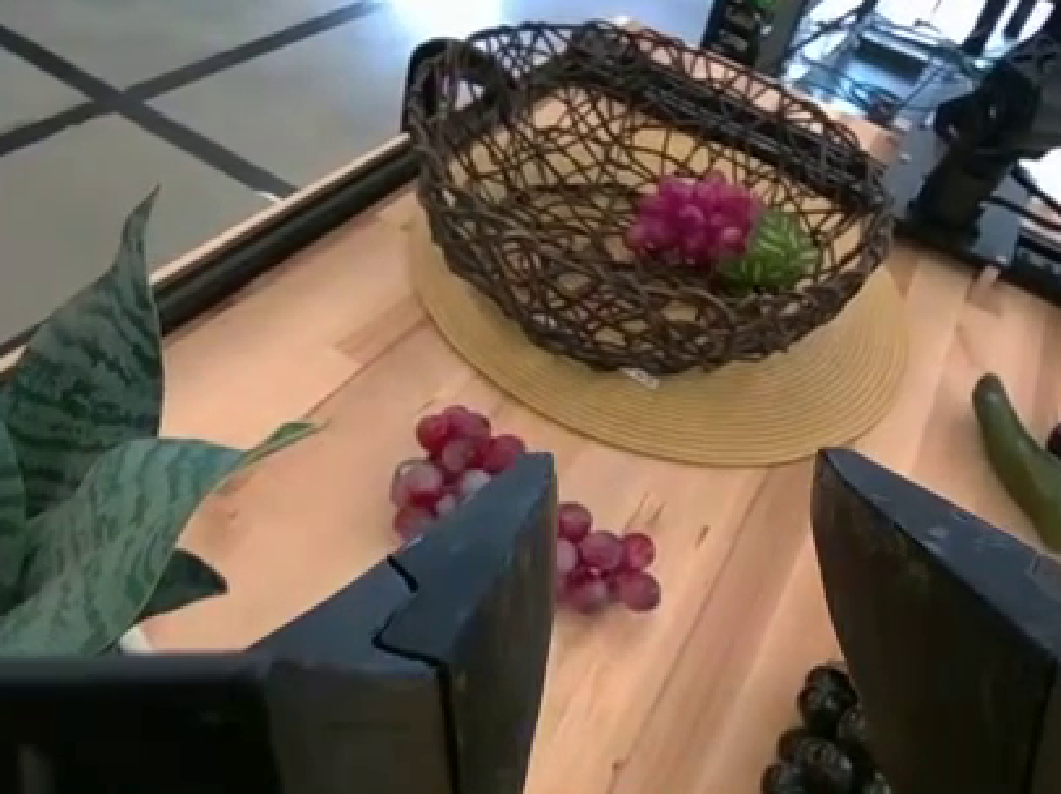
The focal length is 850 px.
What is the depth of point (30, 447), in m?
0.230
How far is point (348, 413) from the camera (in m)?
0.457
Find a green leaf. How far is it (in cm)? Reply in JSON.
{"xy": [84, 387], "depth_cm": 22.6}
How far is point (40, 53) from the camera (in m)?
2.089
